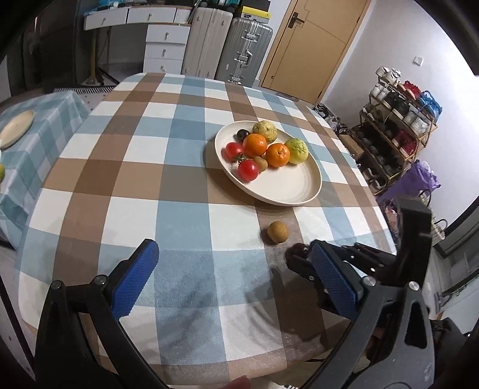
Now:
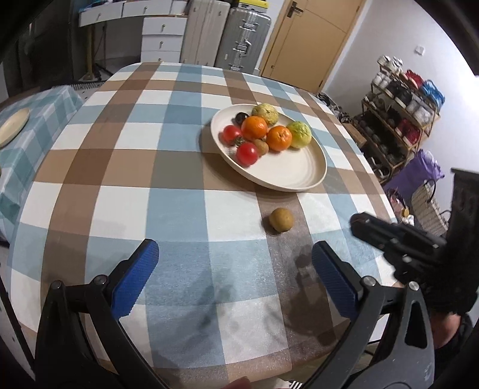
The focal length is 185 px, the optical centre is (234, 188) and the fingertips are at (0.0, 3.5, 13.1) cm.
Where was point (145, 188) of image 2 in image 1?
[153, 200]
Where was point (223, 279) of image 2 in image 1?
[225, 285]
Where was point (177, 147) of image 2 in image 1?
[183, 162]
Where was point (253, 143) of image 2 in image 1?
[254, 159]
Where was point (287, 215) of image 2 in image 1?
[283, 227]
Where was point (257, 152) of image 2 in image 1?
[257, 168]
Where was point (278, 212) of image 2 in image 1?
[276, 225]
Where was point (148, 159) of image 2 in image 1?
[155, 173]
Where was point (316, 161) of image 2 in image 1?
[312, 176]
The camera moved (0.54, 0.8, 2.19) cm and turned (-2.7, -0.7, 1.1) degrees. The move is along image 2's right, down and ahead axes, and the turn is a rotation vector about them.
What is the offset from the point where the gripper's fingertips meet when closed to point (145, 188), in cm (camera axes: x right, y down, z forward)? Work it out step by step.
Match in image 1: (153, 200)
Lens distortion: too large to triangulate
Estimated depth ≈ 20.8 cm
Right of the camera ≈ -11.0 cm
Down from the camera ≈ 0.0 cm
Offset = (right, down, depth) - fingertips = (-11.0, 0.0, 20.8) - (0.0, 3.5, 13.1) = (-11.0, -3.5, 7.7) cm
Is that point where the fingertips would close? no
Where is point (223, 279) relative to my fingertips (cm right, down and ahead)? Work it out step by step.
Match in image 1: (225, 285)
Lens distortion: too large to triangulate
Estimated depth ≈ 17.1 cm
Right of the camera ≈ -1.2 cm
Down from the camera ≈ 9.3 cm
Offset = (right, down, depth) - fingertips = (-1.2, 9.3, 17.1) - (0.0, 3.5, 13.1) = (-1.2, 5.8, 4.0) cm
Is that point where the fingertips would close? no
